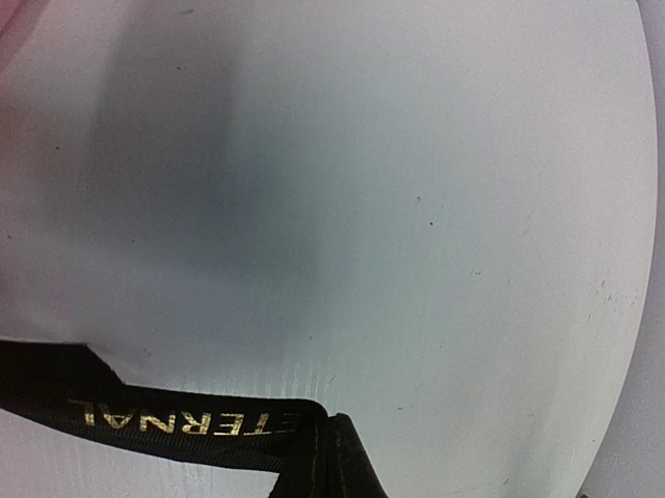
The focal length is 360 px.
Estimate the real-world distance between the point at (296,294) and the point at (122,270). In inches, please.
2.6 inches
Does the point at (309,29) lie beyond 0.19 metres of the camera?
no
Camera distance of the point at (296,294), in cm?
13.5 centimetres
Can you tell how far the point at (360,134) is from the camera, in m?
0.138 metres
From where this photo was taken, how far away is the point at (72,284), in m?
0.103 metres
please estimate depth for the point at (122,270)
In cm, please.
10.9 centimetres
